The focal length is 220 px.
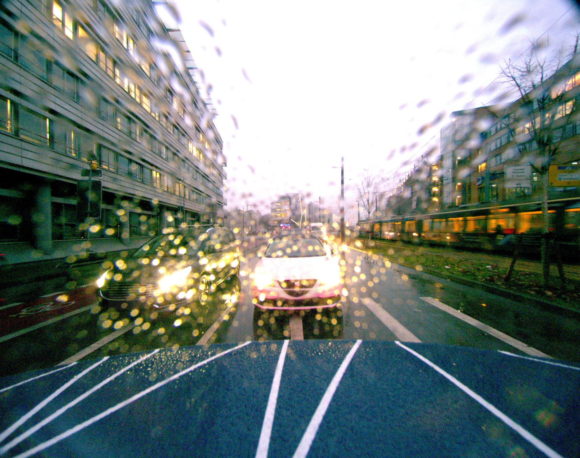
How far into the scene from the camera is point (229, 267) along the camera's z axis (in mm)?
6296

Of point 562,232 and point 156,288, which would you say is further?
point 562,232

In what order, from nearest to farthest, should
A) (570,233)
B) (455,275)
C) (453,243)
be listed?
1. (455,275)
2. (570,233)
3. (453,243)

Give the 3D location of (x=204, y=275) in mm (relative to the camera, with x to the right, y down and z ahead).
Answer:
(-1851, 1003, 4607)

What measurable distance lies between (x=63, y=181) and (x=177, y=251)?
10996 millimetres

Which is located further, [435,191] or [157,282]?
[435,191]

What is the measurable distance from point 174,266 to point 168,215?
2366 centimetres

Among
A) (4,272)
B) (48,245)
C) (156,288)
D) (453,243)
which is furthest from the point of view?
(453,243)

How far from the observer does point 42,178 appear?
34.0ft

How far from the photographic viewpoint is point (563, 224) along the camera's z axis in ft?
33.7

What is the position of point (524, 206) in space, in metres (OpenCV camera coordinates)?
(12.83, -1.22, 12.01)

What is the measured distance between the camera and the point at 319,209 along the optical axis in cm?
5382

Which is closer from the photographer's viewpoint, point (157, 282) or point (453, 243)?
point (157, 282)

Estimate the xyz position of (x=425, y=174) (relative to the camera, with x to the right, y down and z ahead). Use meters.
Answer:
(43.14, -17.43, 69.82)

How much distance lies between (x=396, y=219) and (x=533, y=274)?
1933 cm

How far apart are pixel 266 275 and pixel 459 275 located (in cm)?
648

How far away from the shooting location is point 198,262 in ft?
14.9

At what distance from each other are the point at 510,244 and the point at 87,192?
23126mm

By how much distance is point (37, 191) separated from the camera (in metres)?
10.6

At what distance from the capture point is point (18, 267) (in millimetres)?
9527

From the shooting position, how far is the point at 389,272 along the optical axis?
800 cm

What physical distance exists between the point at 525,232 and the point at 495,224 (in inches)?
71.4

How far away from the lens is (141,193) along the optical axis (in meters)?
17.9
